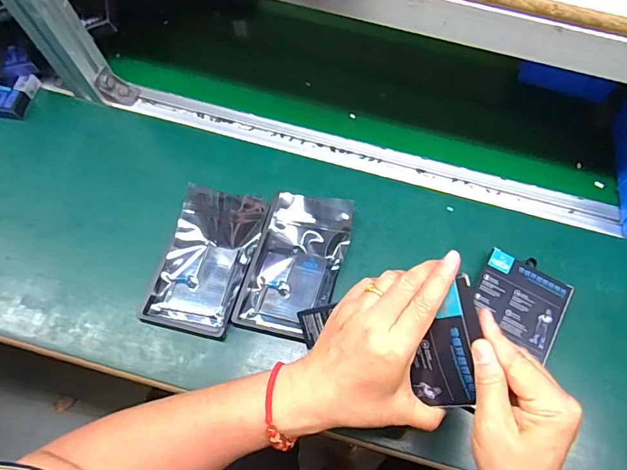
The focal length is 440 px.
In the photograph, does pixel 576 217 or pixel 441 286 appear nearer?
pixel 441 286

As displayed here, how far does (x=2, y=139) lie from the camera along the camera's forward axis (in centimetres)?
59.6

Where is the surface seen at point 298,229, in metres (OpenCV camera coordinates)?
(-0.015, -0.005, 0.509)

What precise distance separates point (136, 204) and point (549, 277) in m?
0.47

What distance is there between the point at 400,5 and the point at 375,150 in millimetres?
205

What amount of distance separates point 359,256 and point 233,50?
0.42 metres

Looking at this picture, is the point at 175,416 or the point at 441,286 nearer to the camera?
the point at 441,286

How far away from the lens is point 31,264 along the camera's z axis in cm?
51.7

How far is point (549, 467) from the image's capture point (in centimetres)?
24.8

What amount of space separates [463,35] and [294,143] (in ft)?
0.83

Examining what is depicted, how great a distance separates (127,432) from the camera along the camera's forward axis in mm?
343

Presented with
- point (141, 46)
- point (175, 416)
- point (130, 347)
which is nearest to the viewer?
point (175, 416)

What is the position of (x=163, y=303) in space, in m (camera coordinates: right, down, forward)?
(-0.154, 0.073, 0.485)

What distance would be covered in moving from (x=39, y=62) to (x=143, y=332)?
1.282ft

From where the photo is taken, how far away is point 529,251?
471 millimetres

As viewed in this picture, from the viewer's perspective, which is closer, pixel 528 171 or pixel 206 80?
pixel 528 171

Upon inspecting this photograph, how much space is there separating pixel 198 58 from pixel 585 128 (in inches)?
22.60

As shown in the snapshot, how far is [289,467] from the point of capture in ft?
2.12

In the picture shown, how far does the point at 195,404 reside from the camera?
0.34 m

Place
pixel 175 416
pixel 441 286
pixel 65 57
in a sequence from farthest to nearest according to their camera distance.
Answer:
pixel 65 57 > pixel 175 416 > pixel 441 286

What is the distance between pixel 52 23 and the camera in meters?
0.52

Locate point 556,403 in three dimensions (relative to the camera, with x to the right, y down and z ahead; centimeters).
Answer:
(15.3, 10.6, 25.6)

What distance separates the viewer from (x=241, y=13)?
683mm
